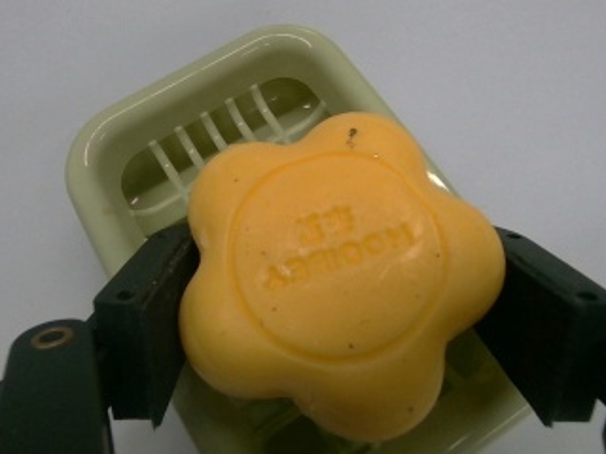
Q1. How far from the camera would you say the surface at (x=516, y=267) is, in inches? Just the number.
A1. 3.1

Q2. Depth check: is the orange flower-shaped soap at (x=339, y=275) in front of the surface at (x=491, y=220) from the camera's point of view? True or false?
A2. true

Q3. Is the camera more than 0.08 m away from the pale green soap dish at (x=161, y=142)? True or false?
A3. true

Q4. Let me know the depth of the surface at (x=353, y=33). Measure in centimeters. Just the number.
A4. 15.7

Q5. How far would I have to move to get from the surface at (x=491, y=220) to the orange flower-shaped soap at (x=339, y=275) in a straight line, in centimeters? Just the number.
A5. 9.2

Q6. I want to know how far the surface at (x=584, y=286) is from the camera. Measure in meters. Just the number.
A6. 0.070

